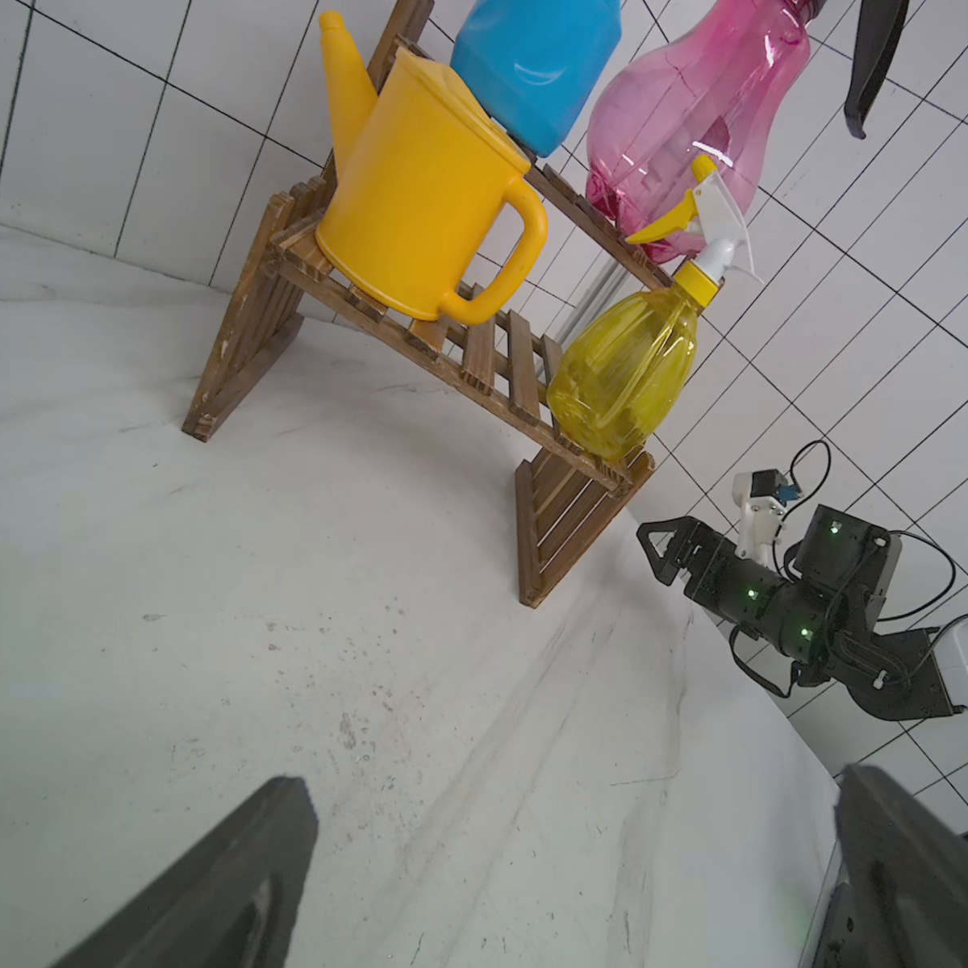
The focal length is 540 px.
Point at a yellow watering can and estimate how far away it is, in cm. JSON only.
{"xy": [431, 166], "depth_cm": 31.0}
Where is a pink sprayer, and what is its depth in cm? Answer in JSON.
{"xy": [695, 98], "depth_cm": 36.8}
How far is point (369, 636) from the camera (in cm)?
35.3
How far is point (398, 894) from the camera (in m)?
0.262
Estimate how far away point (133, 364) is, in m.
0.378
